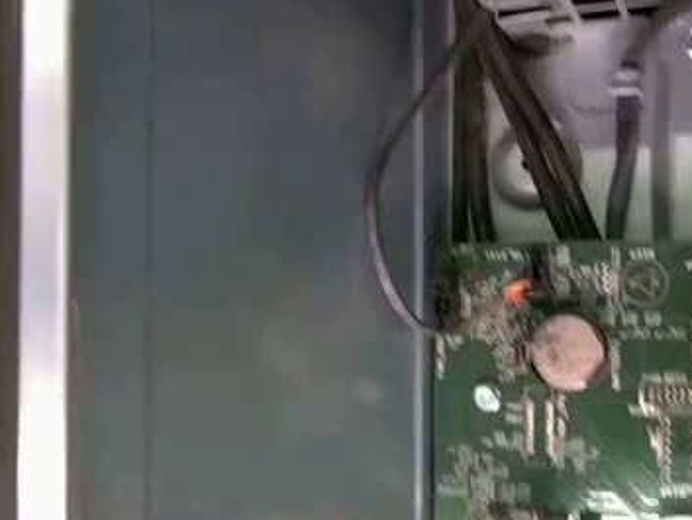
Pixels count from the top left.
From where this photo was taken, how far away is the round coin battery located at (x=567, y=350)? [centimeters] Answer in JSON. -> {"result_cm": 17.6}
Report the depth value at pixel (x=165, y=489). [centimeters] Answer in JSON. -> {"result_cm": 11.2}
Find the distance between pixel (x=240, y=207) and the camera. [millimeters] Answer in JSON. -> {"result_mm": 127}
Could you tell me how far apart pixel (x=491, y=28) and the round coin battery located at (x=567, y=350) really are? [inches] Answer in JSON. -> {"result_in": 3.1}
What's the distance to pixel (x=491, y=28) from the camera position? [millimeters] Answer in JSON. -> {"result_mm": 180}
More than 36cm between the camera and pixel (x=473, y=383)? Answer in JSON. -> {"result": false}
